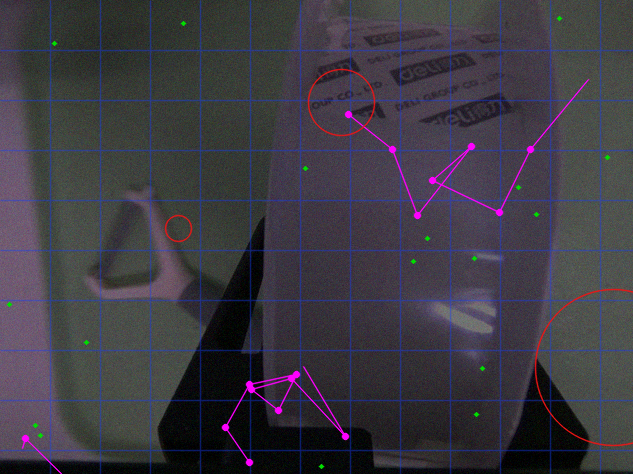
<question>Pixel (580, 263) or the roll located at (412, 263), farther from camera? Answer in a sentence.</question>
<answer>Between pixel (580, 263) and the roll located at (412, 263), the one lying at greater depth is pixel (580, 263).</answer>
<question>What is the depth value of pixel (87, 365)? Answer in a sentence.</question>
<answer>The photo places pixel (87, 365) at a depth of 10.5 inches.</answer>
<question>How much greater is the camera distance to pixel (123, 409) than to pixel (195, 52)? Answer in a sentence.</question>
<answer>Compared with pixel (195, 52), pixel (123, 409) is farther from the lens by 1.7 inches.</answer>
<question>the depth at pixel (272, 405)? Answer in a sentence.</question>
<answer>Judging by eye, pixel (272, 405) is 2.7 inches from the camera.</answer>
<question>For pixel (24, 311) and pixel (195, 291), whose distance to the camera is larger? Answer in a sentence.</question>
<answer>Looking at pixel (24, 311) and pixel (195, 291), the one further back is pixel (24, 311).</answer>
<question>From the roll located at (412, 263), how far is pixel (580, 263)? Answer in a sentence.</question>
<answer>From the roll located at (412, 263) to pixel (580, 263) it is 6.7 inches.</answer>
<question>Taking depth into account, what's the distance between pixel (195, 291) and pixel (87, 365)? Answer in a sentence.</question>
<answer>The distance of pixel (195, 291) from pixel (87, 365) is about 4.0 inches.</answer>
